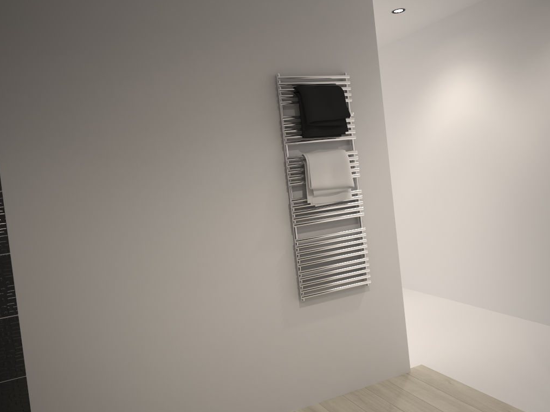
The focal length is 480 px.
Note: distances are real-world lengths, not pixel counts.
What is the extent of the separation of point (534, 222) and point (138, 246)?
2.89 metres

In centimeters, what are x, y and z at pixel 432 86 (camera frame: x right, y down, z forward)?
(144, -109, 435)

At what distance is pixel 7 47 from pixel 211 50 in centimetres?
95

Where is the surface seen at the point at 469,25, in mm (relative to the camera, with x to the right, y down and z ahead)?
(1590, -1475, 3880)

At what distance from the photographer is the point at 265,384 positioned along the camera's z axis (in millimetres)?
2680

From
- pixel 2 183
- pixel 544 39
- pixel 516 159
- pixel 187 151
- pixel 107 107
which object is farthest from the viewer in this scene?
pixel 516 159

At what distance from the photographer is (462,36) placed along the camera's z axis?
396 cm

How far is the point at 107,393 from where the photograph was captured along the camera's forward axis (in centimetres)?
234

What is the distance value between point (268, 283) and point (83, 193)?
42.5 inches

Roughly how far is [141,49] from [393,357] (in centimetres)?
233

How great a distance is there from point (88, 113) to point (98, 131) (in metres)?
0.09

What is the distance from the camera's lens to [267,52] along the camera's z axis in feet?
8.71

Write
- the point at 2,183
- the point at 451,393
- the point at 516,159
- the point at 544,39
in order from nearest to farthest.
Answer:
1. the point at 2,183
2. the point at 451,393
3. the point at 544,39
4. the point at 516,159

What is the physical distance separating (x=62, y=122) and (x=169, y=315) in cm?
108

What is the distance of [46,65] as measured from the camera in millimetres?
2200

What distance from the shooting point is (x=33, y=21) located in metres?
2.17

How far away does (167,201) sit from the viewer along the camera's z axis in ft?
8.01

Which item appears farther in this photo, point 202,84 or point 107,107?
point 202,84

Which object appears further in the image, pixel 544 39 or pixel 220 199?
pixel 544 39

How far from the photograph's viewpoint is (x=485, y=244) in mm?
4053

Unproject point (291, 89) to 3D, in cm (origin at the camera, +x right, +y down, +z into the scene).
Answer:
(9, -65, 267)

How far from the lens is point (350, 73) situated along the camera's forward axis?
288 centimetres

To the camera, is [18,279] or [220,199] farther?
[220,199]
